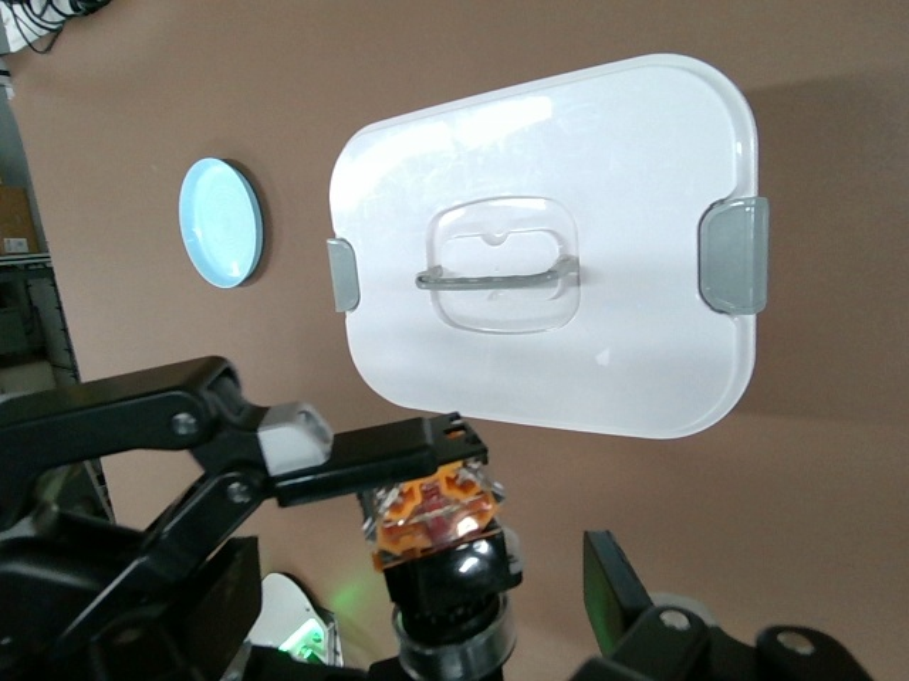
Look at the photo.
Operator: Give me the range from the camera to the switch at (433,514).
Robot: It's roughly 0.158 meters from the lens.
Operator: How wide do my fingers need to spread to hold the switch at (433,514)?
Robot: Best guess: 0.022 meters.
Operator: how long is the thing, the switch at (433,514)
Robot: Around 0.042 meters, longest side.
